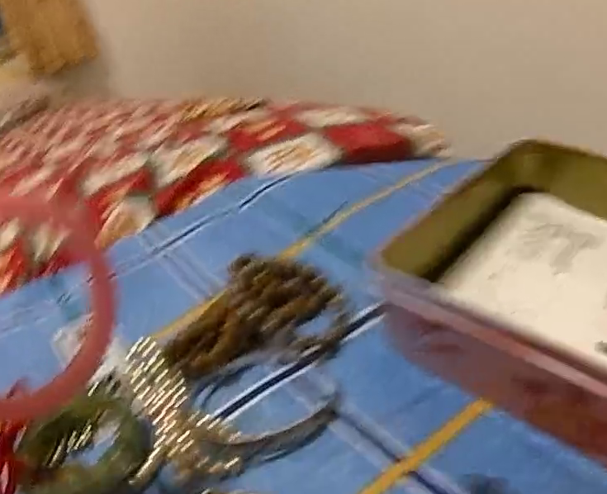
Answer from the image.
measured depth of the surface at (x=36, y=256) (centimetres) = 41.1
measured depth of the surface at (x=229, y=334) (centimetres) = 23.9
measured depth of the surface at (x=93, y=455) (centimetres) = 20.6
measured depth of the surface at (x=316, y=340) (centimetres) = 23.5
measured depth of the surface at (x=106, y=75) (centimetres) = 215.5
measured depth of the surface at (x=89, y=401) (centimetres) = 23.0
